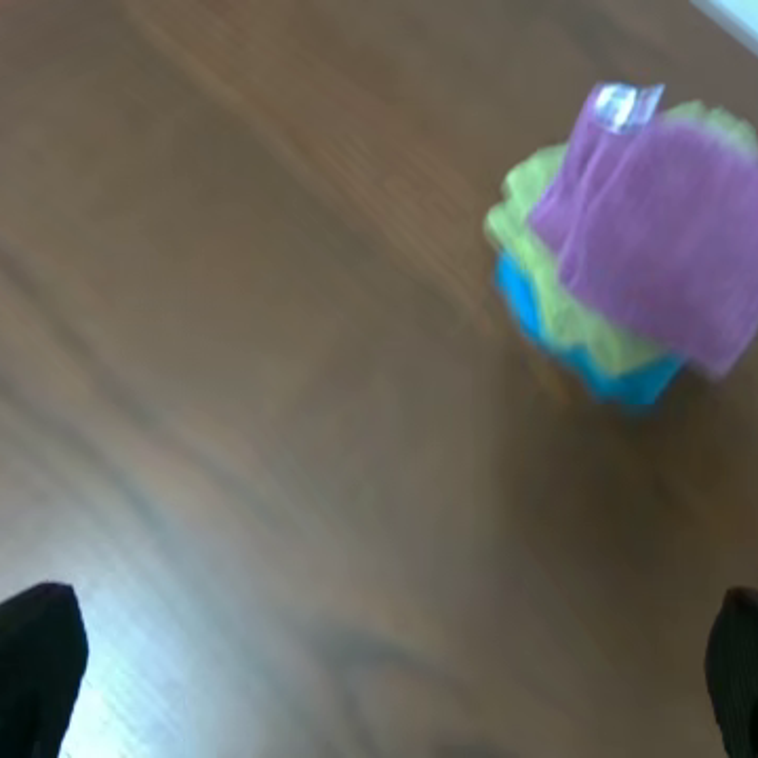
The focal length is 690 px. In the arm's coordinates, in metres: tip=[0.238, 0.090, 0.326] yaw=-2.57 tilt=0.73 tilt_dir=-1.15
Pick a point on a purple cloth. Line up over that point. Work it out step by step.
Purple cloth: pixel (687, 217)
Where the gripper would land: (314, 575)
Offset right in the picture ≈ 0.194 m
Offset up in the picture ≈ 0.194 m
Picture right, in the arm's axes = (cos(yaw), sin(yaw)) = (cos(-2.57), sin(-2.57)) = (-0.841, -0.541)
Picture up, in the arm's axes = (-sin(yaw), cos(yaw)) = (0.541, -0.841)
Move = offset right × picture right + offset up × picture up = 0.194 × (-0.841, -0.541) + 0.194 × (0.541, -0.841) = (-0.058, -0.268) m
Target = tip + move = (0.238, 0.090) + (-0.058, -0.268) = (0.180, -0.178) m
Length of the move = √((-0.058)² + (-0.268)²) = 0.274 m
Lined up already (within 0.02 m)? 0.274 ≥ 0.02, so no
